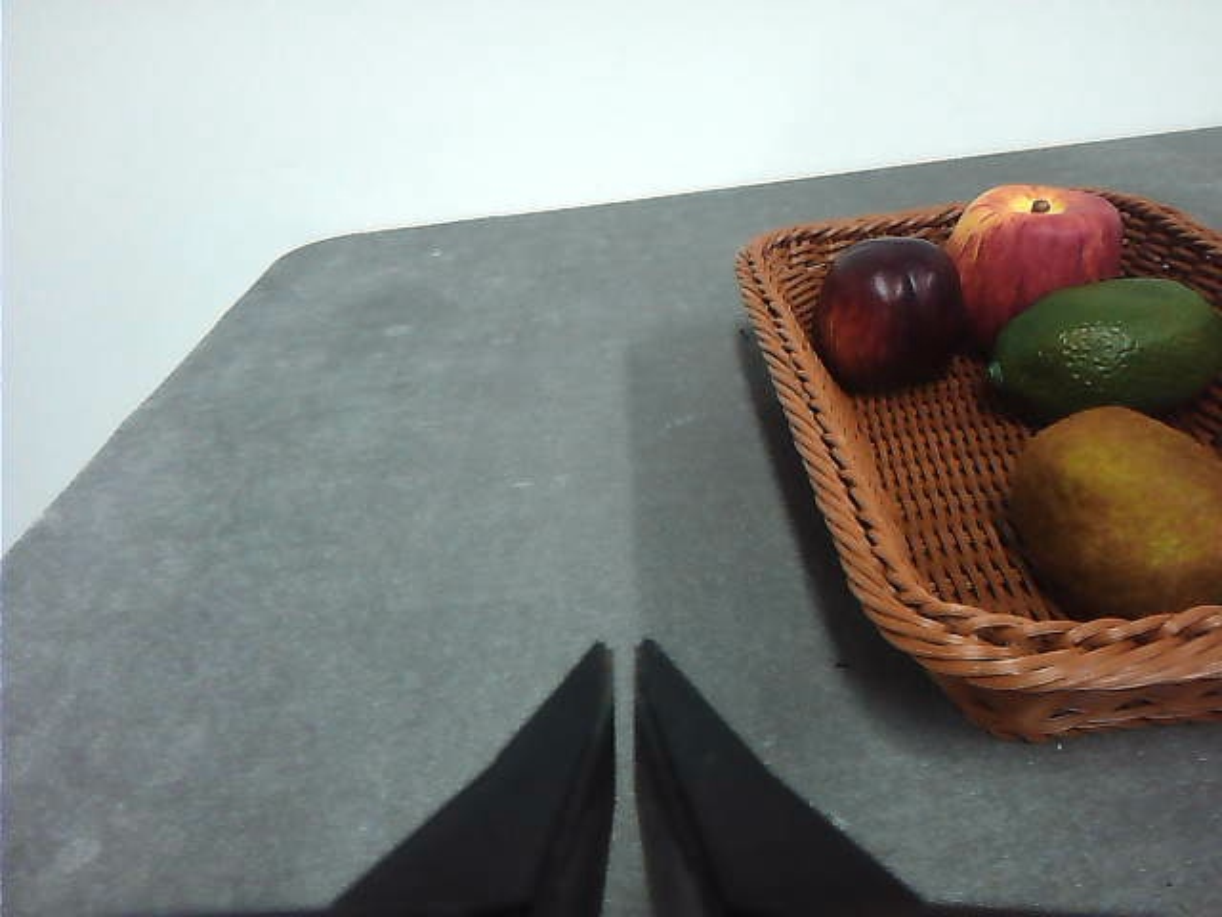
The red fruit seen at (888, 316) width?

~2.4 inches

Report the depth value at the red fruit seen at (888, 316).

~14.0 inches

